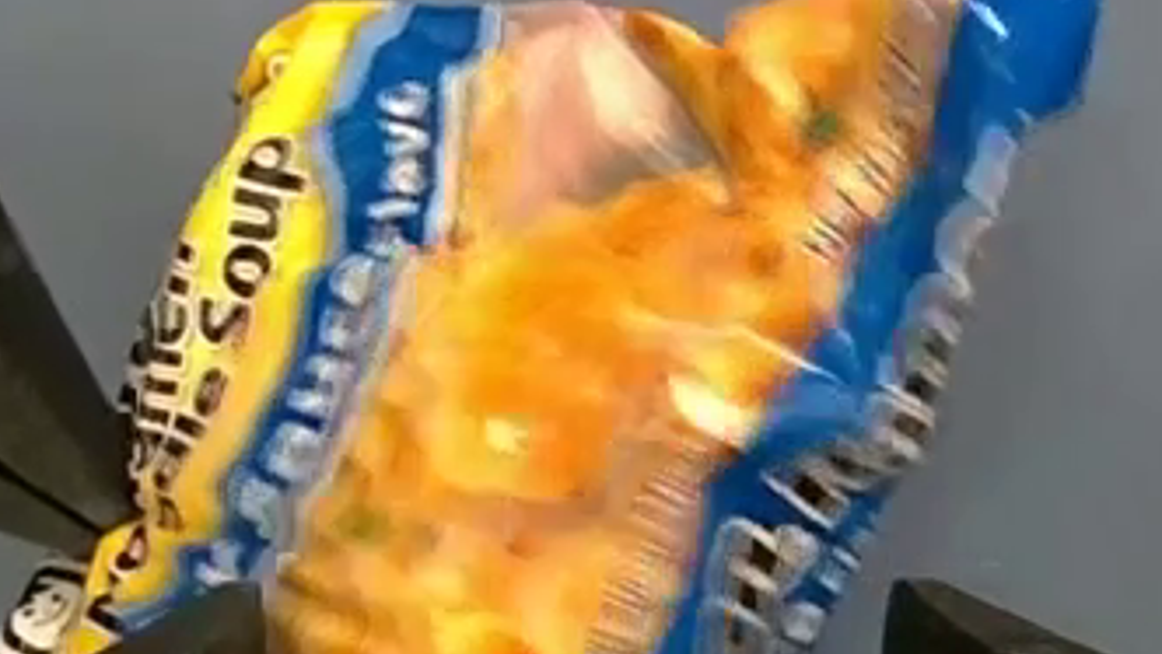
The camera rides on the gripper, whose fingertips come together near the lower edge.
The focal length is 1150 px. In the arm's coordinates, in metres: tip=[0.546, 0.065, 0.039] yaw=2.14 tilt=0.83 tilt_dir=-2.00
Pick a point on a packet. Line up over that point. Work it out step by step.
Packet: at (544, 351)
Spot straight below the gripper: (601, 642)
Gap right in the image ≈ 0.000 m
Gap up in the image ≈ 0.027 m
Image right, in the arm's axes = (cos(yaw), sin(yaw)) = (cos(2.14), sin(2.14)) = (-0.539, 0.842)
Image up, in the arm's axes = (-sin(yaw), cos(yaw)) = (-0.842, -0.539)
Move = gap right × image right + gap up × image up = 0.000 × (-0.539, 0.842) + 0.027 × (-0.842, -0.539) = (-0.023, -0.015) m
Target = tip + move = (0.546, 0.065) + (-0.023, -0.015) = (0.523, 0.050) m
Distance to move = √((-0.023)² + (-0.015)²) = 0.027 m
Already lined up (within 0.02 m)? 0.027 ≥ 0.02, so no
